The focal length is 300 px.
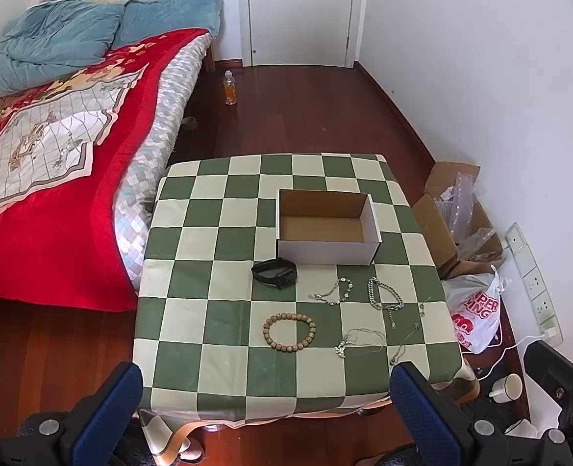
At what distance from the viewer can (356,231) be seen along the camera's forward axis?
0.590 meters

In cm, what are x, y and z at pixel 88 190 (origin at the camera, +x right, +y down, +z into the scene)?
(-44.1, -11.2, 56.9)

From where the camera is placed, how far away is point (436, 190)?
42.68 inches

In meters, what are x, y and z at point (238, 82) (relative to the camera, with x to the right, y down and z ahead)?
(-0.328, -1.133, 2.022)

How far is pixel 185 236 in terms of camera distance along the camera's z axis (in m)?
0.567

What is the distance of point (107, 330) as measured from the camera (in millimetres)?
851

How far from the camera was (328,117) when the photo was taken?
5.602 feet

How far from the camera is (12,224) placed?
51.8 centimetres

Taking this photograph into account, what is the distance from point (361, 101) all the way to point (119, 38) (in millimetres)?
1700

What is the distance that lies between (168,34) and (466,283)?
6.700ft

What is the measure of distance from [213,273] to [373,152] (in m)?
1.260

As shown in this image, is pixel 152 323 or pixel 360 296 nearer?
pixel 152 323

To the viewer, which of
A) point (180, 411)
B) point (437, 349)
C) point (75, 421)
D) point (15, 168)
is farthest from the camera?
point (15, 168)

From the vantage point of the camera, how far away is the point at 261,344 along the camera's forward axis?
1.448 feet

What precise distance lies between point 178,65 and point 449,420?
1.442m

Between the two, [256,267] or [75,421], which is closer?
[75,421]

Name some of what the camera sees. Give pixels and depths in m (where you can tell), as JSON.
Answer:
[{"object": "wooden bead bracelet", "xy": [289, 333]}, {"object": "empty open cardboard box", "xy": [329, 230], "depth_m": 0.587}, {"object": "red cover", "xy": [17, 188], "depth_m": 0.611}, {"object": "black band", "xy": [275, 272]}, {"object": "green-and-cream checked table", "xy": [213, 325], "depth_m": 0.456}]

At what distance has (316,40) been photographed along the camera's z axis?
6.886ft
